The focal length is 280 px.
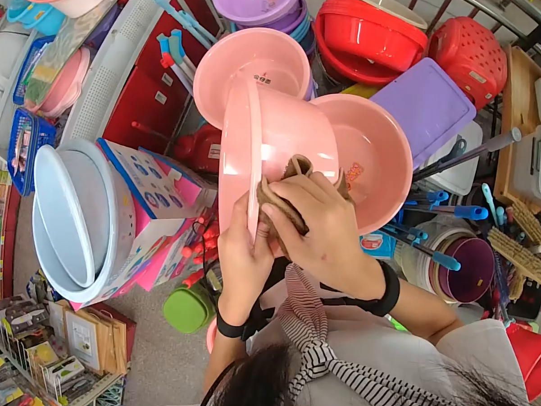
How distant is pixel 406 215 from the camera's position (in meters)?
1.243

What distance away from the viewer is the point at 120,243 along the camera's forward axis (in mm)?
530

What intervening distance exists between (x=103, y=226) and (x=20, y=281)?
2.443 meters

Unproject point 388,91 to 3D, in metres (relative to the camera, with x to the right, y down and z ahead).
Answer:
(0.390, -0.360, 0.794)

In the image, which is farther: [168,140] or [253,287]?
[168,140]

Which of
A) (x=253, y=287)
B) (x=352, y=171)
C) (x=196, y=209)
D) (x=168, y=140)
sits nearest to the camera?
(x=253, y=287)

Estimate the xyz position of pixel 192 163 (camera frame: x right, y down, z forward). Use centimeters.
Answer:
(-40.8, -21.0, 140.0)

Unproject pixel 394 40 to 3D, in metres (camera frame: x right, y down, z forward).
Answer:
(0.394, -0.499, 0.685)

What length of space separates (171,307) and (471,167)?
1481mm

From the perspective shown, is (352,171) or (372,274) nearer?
(372,274)

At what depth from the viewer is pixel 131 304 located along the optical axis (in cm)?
148.5

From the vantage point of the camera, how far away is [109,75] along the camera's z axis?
0.784 meters

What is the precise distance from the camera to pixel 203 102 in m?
0.747

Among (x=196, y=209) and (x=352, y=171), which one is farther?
(x=196, y=209)

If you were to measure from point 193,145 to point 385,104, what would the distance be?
38.25 inches

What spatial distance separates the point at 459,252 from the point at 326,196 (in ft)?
2.301

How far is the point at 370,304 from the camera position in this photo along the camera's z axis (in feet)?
0.884

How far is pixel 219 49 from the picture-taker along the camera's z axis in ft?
2.321

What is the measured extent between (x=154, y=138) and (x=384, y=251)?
124.5 centimetres

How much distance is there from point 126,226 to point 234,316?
37.2 centimetres

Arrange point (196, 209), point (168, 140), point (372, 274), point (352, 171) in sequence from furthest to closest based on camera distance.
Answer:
point (168, 140) → point (196, 209) → point (352, 171) → point (372, 274)

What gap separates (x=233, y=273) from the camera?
303mm

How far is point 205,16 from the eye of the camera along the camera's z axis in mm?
1168
